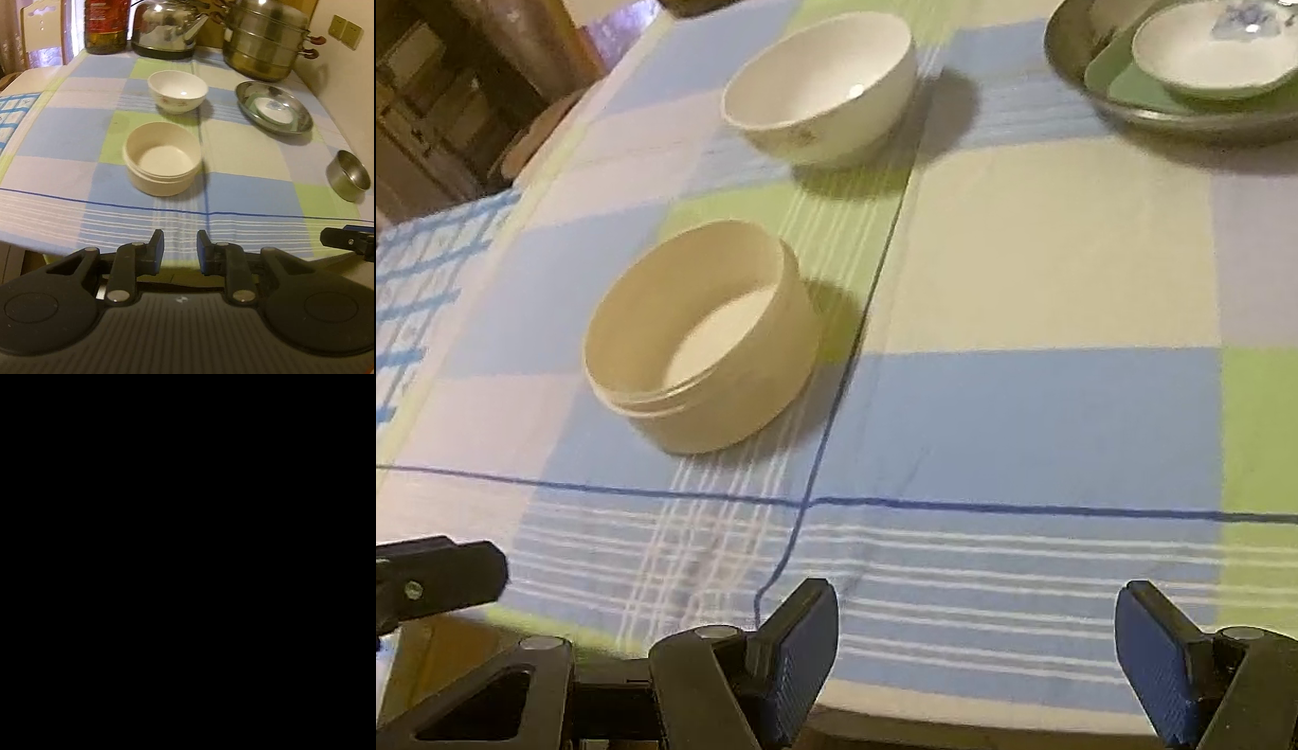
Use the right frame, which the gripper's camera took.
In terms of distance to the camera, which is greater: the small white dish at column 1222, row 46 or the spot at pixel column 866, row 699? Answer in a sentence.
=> The small white dish at column 1222, row 46 is further.
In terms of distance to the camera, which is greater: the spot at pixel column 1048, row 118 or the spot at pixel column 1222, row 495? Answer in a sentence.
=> The spot at pixel column 1048, row 118 is further.
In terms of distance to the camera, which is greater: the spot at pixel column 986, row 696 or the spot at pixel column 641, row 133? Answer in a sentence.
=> The spot at pixel column 641, row 133 is further.
